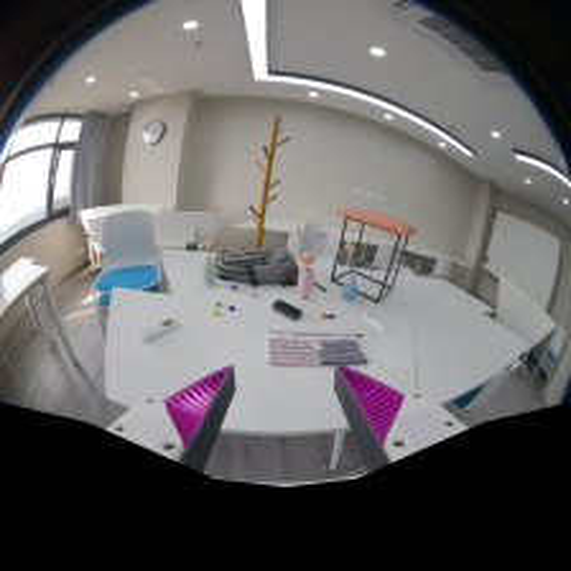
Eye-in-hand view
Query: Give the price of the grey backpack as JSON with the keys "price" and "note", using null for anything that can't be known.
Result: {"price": null, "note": "The price can't be told from the photo."}
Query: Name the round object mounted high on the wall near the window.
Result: It is a wall clock.
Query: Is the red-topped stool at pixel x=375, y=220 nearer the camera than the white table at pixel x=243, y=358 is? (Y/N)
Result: N
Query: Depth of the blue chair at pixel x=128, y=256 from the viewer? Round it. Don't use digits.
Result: one hundred twenty-six centimetres
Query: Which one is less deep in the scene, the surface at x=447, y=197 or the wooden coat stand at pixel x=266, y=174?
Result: the wooden coat stand at pixel x=266, y=174
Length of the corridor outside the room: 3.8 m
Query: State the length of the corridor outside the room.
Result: 3.8 m
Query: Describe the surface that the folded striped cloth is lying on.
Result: It is lying on a smooth white tabletop.
